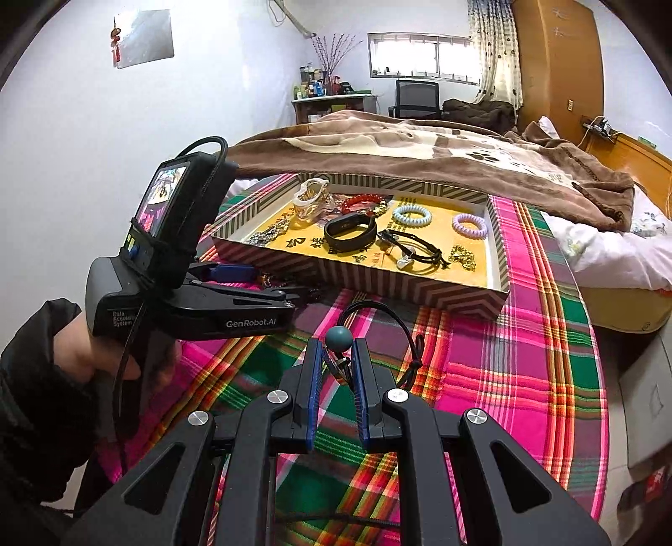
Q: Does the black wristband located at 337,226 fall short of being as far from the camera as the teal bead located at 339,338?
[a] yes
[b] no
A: [b]
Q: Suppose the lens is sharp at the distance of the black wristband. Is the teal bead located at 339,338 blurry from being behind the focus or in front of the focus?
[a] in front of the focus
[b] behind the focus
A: [a]
